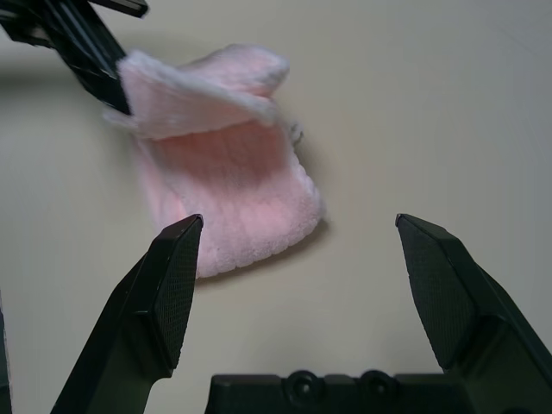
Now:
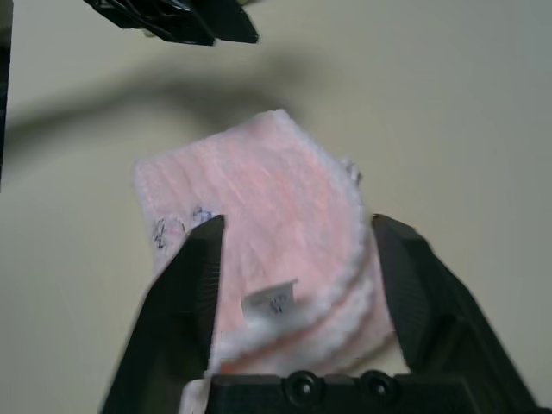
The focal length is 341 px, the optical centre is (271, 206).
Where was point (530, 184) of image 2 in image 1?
[420, 147]
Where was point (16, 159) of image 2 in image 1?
out of view
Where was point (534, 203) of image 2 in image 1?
[419, 161]
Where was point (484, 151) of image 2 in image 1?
[394, 121]
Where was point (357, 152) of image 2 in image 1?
[303, 112]
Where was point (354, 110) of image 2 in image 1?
[304, 78]
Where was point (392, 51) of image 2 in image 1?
[339, 32]
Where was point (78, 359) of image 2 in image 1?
[74, 256]
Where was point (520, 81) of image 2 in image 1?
[427, 71]
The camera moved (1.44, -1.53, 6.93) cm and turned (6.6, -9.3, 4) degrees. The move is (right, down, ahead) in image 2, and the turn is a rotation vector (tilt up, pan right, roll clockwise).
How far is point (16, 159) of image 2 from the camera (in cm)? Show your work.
Same point in image 1: out of view, so can't triangulate
Estimated depth ≈ 30.4 cm
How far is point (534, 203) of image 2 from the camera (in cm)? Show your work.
Same point in image 1: (419, 161)
Lens distortion: small
Without the rotation = (419, 161) rotated by (-6.6, 9.3, -4) degrees = (486, 185)
Shift in x = 486 - 534 = -48 px
Pixels from centre = 486 - 271 = 215 px
Depth = (focal length * move right - pixels from centre * move ahead) / shift = (341 * 1.44 - 215 * 6.93) / (-48) = (491.04 - 1489.95) / (-48) = -998.91 / (-48) = 20.8 cm
